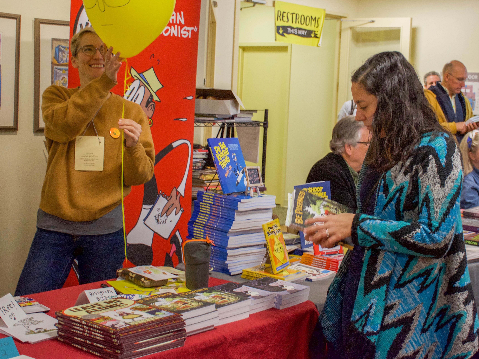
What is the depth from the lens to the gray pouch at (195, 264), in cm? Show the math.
Edges: (196, 239), (193, 290)
Real size parallel to the image plane ~ 16.3 cm
Size in pixels = sqrt((196 - 193)**2 + (290 - 239)**2) = 51 px
Focal length ~ 530 px
Depth = focal length * real size / size in pixels = 530 * 16.3 / 51 = 169.4 cm
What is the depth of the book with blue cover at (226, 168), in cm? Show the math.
Edges: (221, 137), (238, 191)
Real size parallel to the image plane ~ 23.5 cm
Size in pixels = sqrt((238 - 221)**2 + (191 - 137)**2) = 57 px
Depth = focal length * real size / size in pixels = 530 * 23.5 / 57 = 218.5 cm
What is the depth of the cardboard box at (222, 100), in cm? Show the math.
Edges: (194, 104), (243, 106)
Real size parallel to the image plane ~ 29.5 cm
Size in pixels = sqrt((243 - 194)**2 + (106 - 104)**2) = 49 px
Depth = focal length * real size / size in pixels = 530 * 29.5 / 49 = 319.1 cm
